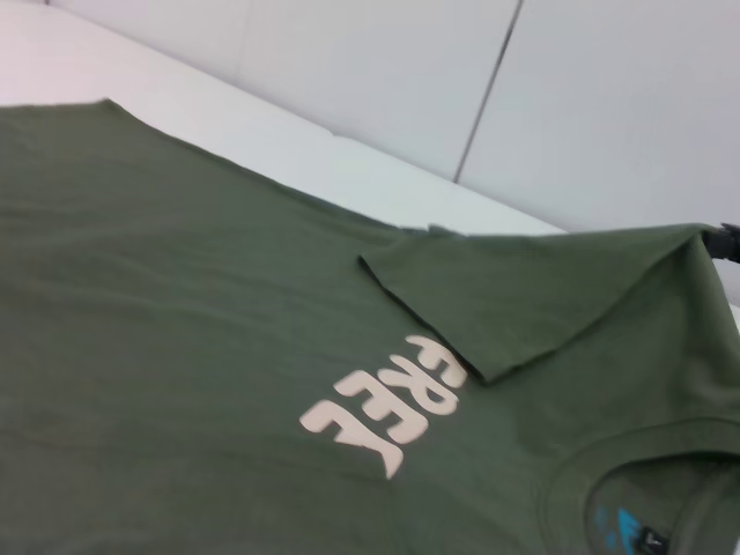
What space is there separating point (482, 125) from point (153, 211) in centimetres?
50.6

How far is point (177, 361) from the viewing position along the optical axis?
38.5cm

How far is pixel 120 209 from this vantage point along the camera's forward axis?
0.542 meters

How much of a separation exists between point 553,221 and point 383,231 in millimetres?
352

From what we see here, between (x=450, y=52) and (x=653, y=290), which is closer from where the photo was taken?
(x=653, y=290)

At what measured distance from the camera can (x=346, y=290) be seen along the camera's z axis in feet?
1.728

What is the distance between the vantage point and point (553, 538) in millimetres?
346

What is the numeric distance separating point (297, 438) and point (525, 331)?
0.758 ft

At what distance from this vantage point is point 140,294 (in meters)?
0.437

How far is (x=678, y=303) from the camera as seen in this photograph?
0.545 m

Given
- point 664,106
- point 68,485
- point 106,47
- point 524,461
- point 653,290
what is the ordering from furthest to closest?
point 106,47 → point 664,106 → point 653,290 → point 524,461 → point 68,485

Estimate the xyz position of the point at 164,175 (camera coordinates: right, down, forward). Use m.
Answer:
(-0.177, -0.096, 0.635)

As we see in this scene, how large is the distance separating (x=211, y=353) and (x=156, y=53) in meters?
0.853

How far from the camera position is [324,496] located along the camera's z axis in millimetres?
328

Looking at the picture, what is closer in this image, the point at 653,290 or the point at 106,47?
the point at 653,290

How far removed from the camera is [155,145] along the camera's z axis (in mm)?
707

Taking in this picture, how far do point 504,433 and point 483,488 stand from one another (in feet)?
0.193

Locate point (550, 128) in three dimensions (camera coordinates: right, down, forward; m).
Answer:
(0.236, -0.191, 0.884)

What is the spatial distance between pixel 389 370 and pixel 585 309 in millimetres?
185

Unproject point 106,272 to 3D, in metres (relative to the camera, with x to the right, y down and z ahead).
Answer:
(-0.162, -0.006, 0.451)

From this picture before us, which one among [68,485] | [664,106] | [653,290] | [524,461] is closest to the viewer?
[68,485]

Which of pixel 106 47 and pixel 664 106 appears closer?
pixel 664 106

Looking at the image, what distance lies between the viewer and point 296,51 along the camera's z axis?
39.91 inches
